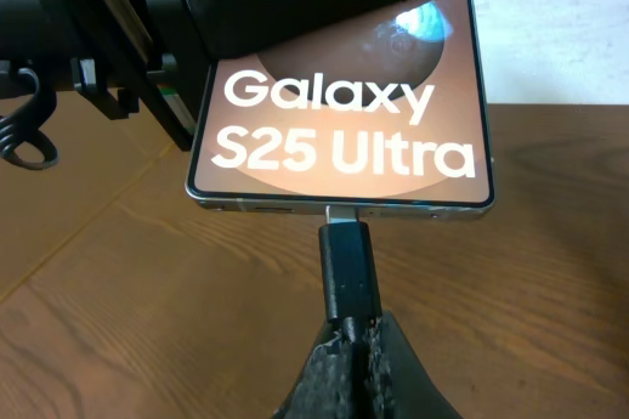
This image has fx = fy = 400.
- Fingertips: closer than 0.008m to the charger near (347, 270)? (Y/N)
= N
